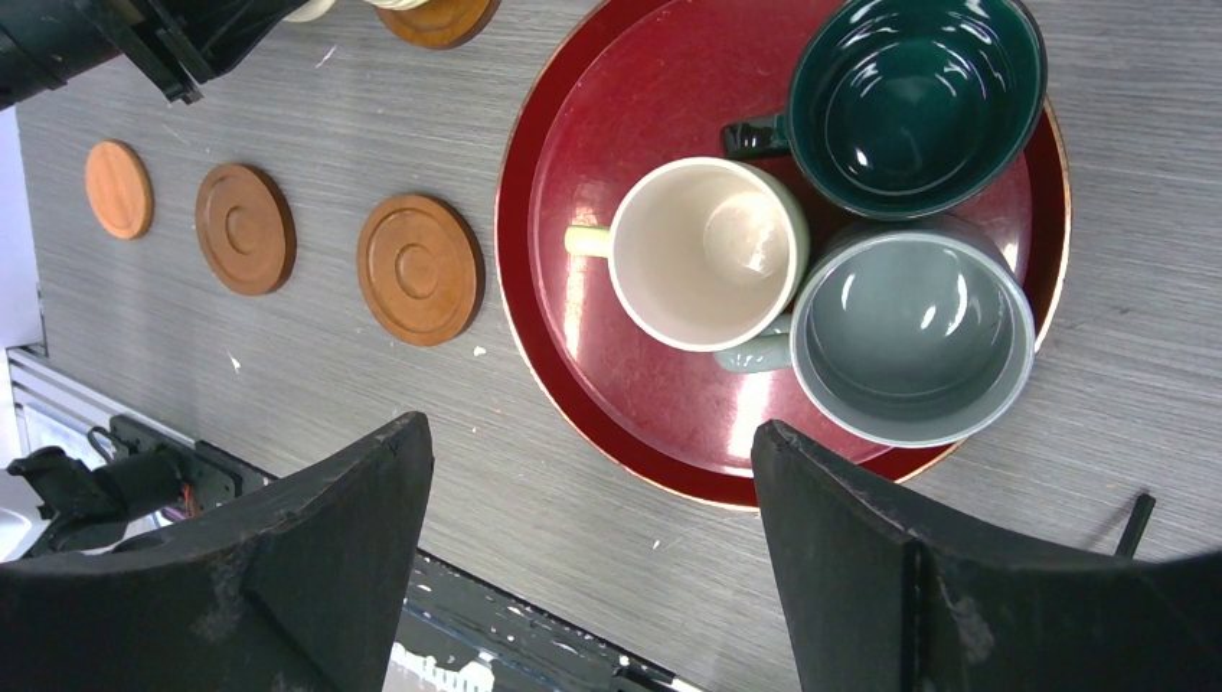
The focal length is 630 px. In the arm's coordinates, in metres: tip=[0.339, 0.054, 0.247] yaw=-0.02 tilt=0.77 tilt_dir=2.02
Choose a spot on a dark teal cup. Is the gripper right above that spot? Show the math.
Dark teal cup: pixel (905, 123)
Going straight down, the gripper lands at: (715, 341)
Offset right in the picture ≈ 0.067 m
Offset up in the picture ≈ 0.097 m
Picture right, in the arm's axes = (cos(yaw), sin(yaw)) = (cos(-0.02), sin(-0.02)) = (1.000, -0.020)
Picture up, in the arm's axes = (-sin(yaw), cos(yaw)) = (0.020, 1.000)
Move = offset right * picture right + offset up * picture up = 0.067 * (1.000, -0.020) + 0.097 * (0.020, 1.000) = (0.069, 0.096) m
Goal = tip + move = (0.339, 0.054) + (0.069, 0.096) = (0.408, 0.150) m
Distance to move = sqrt(0.069^2 + 0.096^2) = 0.118 m
Lined up (within 0.02 m)? 0.118 >= 0.02, so no
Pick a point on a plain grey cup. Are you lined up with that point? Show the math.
Plain grey cup: pixel (905, 346)
Going straight down, the gripper lands at: (715, 341)
Offset right in the picture ≈ 0.077 m
Offset up in the picture ≈ -0.013 m
Picture right, in the arm's axes = (cos(yaw), sin(yaw)) = (cos(-0.02), sin(-0.02)) = (1.000, -0.020)
Picture up, in the arm's axes = (-sin(yaw), cos(yaw)) = (0.020, 1.000)
Move = offset right * picture right + offset up * picture up = 0.077 * (1.000, -0.020) + (-0.013) * (0.020, 1.000) = (0.077, -0.015) m
Goal = tip + move = (0.339, 0.054) + (0.077, -0.015) = (0.416, 0.039) m
Distance to move = sqrt(0.077^2 + (-0.015)^2) = 0.078 m
Lined up (within 0.02 m)? 0.078 >= 0.02, so no
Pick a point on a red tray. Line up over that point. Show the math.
Red tray: pixel (667, 68)
Going straight down, the gripper lands at: (715, 341)
Offset right in the picture ≈ -0.058 m
Offset up in the picture ≈ 0.135 m
Picture right, in the arm's axes = (cos(yaw), sin(yaw)) = (cos(-0.02), sin(-0.02)) = (1.000, -0.020)
Picture up, in the arm's axes = (-sin(yaw), cos(yaw)) = (0.020, 1.000)
Move = offset right * picture right + offset up * picture up = -0.058 * (1.000, -0.020) + 0.135 * (0.020, 1.000) = (-0.055, 0.136) m
Goal = tip + move = (0.339, 0.054) + (-0.055, 0.136) = (0.284, 0.190) m
Distance to move = sqrt((-0.055)^2 + 0.136^2) = 0.147 m
Lined up before the move (within 0.02 m)? 0.147 >= 0.02, so no
